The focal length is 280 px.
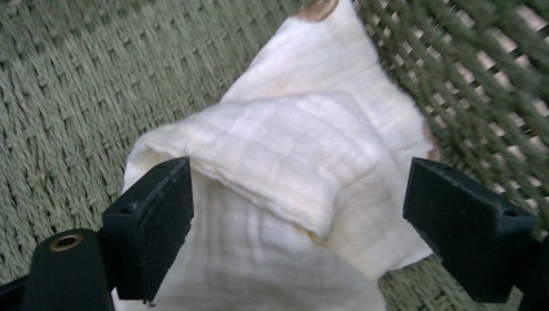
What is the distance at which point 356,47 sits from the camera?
0.152m

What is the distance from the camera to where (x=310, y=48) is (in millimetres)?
150

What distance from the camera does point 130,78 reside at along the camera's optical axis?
0.168m

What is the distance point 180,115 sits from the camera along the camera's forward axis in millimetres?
161

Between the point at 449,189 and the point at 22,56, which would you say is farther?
the point at 22,56

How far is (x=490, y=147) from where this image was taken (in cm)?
12.3

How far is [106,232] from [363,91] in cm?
13.2

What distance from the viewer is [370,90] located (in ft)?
0.491

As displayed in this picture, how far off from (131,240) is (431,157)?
0.137m

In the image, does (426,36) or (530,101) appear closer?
(530,101)

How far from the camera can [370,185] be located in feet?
0.388

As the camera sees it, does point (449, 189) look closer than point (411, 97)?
Yes

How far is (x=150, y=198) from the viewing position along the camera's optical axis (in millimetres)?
71

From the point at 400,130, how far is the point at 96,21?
196 mm

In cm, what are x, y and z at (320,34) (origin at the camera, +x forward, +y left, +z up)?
(14.9, -2.4, 6.5)

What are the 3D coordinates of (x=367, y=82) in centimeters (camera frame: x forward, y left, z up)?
(15.1, -5.0, 4.0)

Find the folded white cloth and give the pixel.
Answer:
(285, 161)

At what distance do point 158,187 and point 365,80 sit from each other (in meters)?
0.121
